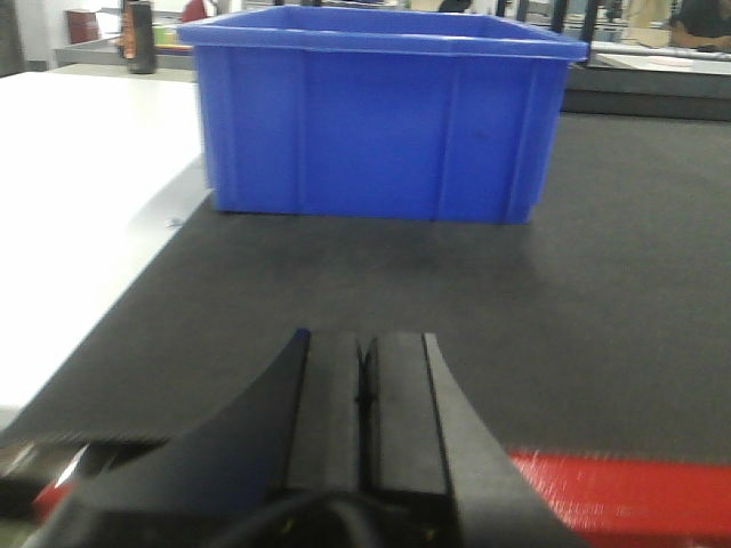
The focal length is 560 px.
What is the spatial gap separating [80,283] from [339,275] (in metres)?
0.19

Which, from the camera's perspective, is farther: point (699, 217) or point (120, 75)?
point (120, 75)

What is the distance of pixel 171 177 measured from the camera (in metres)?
0.65

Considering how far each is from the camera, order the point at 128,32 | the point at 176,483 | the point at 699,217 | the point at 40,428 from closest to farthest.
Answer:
the point at 176,483 → the point at 40,428 → the point at 699,217 → the point at 128,32

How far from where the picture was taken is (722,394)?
12.99 inches

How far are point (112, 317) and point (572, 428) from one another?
0.956 ft

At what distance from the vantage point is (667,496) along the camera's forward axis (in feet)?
0.85

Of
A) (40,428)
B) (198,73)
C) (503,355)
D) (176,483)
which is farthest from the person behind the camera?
(198,73)

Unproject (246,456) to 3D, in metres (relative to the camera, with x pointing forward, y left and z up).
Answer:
(0.079, 0.015, -0.029)

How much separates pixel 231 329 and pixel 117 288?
106 mm

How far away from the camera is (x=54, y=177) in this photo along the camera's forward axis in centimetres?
65.6

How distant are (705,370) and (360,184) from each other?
30.9 centimetres

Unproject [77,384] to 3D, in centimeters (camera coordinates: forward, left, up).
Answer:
(31.7, 15.4, -7.5)

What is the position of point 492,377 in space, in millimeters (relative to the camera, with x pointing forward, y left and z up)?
(336, -83, -76)

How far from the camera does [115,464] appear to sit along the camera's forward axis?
0.26 m

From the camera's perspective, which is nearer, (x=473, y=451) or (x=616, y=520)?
(x=473, y=451)

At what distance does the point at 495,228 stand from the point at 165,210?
32.1 centimetres

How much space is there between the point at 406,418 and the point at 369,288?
33.2 centimetres

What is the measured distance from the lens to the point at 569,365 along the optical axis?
35.0 cm

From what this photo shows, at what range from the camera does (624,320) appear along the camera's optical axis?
1.313 ft

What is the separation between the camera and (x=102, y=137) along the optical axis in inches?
31.58

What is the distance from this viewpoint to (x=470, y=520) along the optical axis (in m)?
0.07

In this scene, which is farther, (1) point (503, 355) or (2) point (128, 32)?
(2) point (128, 32)
